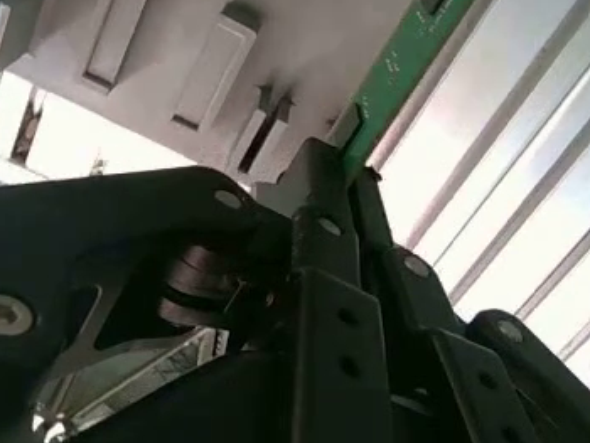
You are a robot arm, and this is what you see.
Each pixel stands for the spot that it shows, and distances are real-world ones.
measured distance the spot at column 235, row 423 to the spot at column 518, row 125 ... 0.272m
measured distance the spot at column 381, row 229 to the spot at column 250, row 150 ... 0.170m
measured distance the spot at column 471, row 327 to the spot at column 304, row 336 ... 0.049m
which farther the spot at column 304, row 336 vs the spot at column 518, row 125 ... The spot at column 518, row 125
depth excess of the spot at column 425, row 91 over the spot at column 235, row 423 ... 0.231m
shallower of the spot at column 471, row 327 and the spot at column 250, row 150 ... The spot at column 471, row 327
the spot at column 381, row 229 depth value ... 0.143m
